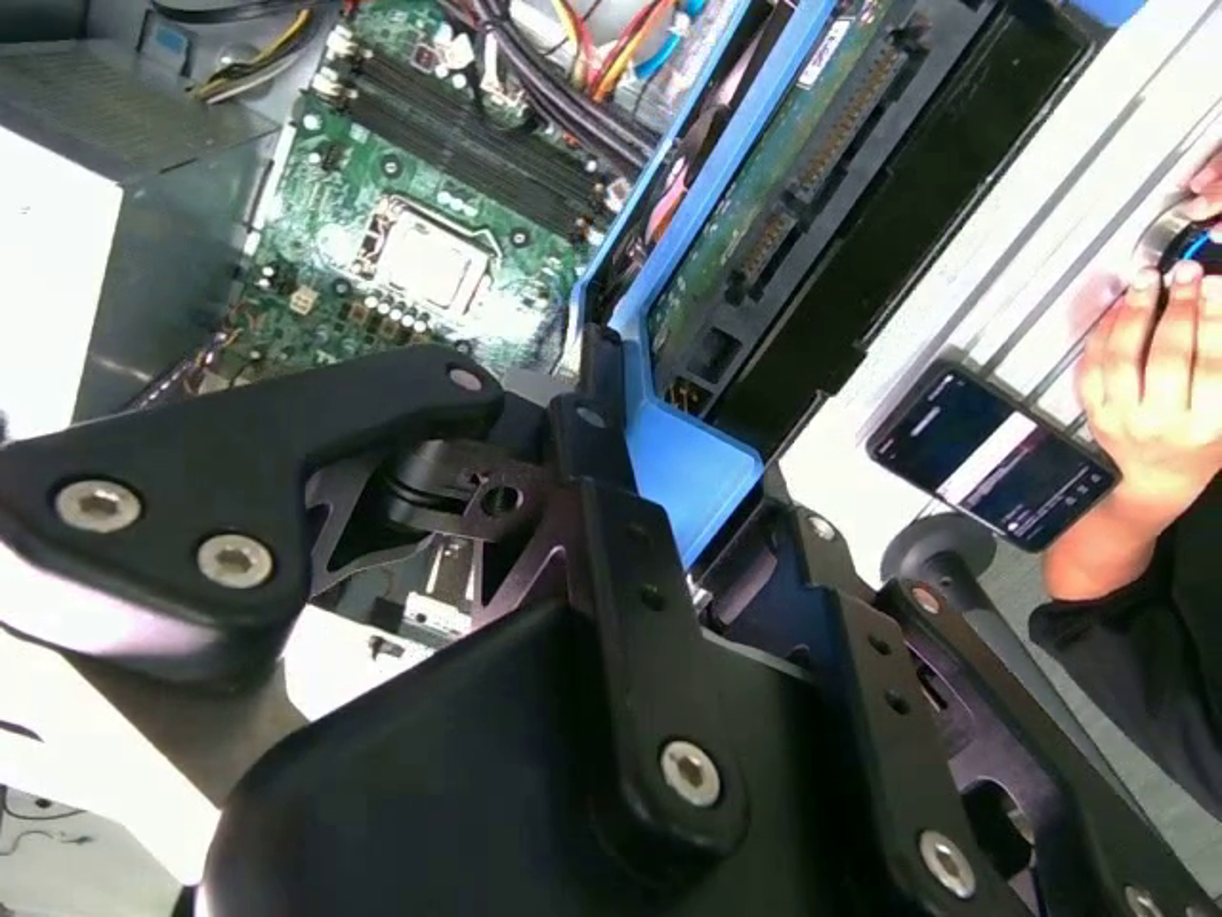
Question: What's the grasp width for the phone? Reply in plain English.
Answer: The width of the phone is 0.077m.

